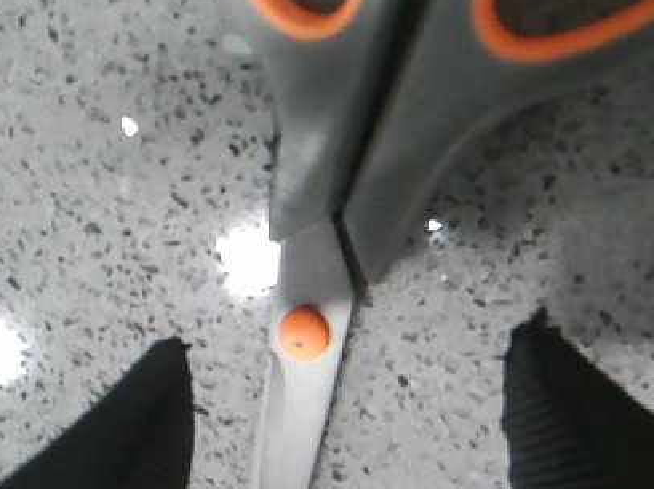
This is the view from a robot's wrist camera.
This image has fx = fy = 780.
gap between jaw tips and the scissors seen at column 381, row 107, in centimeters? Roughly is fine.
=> 4
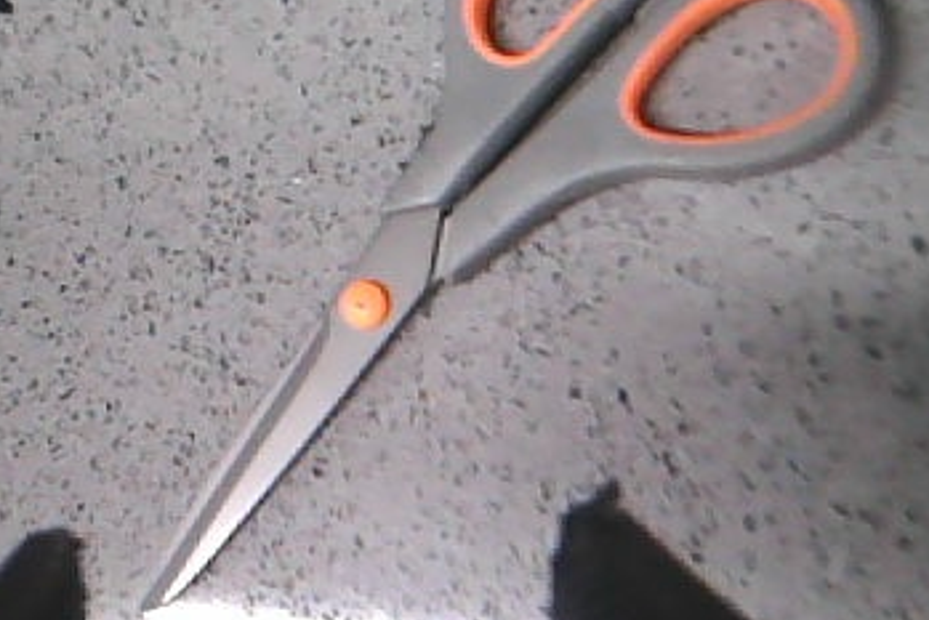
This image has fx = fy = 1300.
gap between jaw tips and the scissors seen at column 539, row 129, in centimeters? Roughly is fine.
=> 16
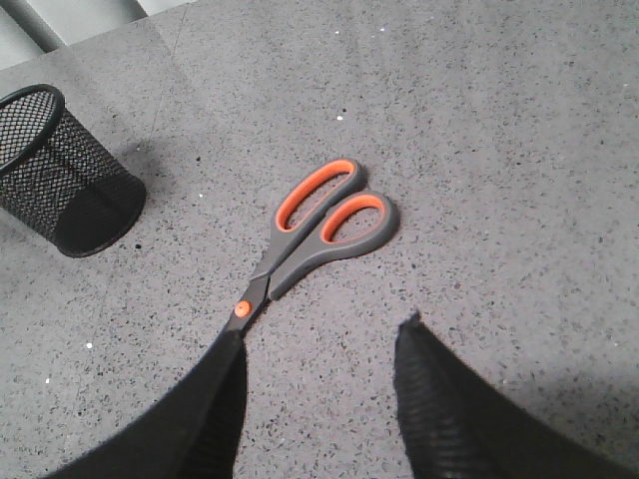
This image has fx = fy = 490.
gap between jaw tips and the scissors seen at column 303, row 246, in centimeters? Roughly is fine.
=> 18
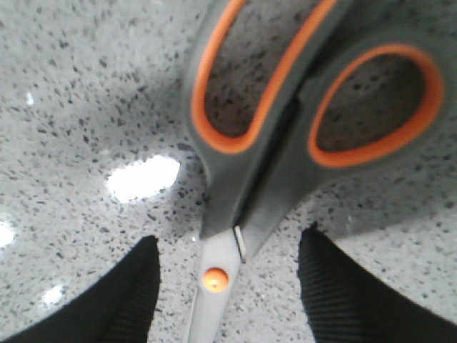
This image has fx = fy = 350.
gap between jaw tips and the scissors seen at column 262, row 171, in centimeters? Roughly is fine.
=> 3
